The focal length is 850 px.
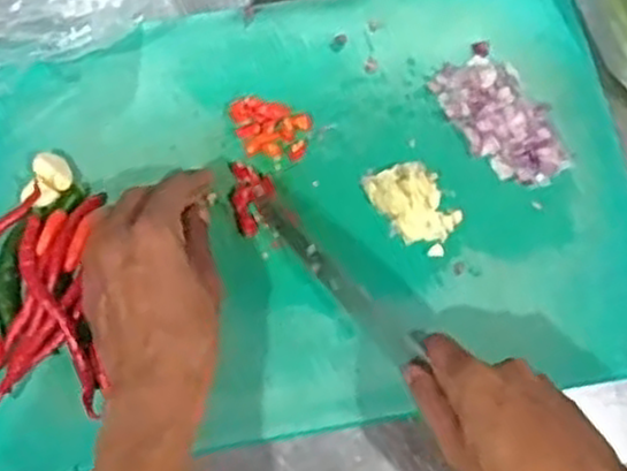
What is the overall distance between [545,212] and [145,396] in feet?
0.959

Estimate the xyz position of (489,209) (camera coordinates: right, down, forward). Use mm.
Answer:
(114, -17, 564)

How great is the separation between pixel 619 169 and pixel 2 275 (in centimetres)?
40.8

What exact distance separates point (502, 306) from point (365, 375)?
3.87 inches

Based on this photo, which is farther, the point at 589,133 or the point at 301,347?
the point at 589,133

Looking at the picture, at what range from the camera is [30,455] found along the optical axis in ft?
1.657

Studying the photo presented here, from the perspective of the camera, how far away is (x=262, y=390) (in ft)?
1.732

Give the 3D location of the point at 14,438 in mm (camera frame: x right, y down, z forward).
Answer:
(-182, 123, 502)

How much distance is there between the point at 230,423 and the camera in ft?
1.719

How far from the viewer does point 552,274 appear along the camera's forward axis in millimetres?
553

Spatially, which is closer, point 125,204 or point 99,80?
point 125,204

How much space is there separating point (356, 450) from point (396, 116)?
222 mm

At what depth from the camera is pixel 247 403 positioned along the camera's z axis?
52.6 centimetres

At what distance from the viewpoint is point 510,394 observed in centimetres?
43.6

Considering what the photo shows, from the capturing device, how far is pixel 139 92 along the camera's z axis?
1.879 ft

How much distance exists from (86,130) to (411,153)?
0.718 feet

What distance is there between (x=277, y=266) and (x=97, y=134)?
6.00 inches

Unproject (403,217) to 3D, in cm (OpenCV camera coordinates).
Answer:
(5.7, -1.2, 55.0)

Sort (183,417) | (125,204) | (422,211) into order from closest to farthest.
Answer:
1. (183,417)
2. (125,204)
3. (422,211)

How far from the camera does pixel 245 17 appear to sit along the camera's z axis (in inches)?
23.71

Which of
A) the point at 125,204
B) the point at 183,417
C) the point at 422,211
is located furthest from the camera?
the point at 422,211

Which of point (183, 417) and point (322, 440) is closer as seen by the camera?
point (183, 417)

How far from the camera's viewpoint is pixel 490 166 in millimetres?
569
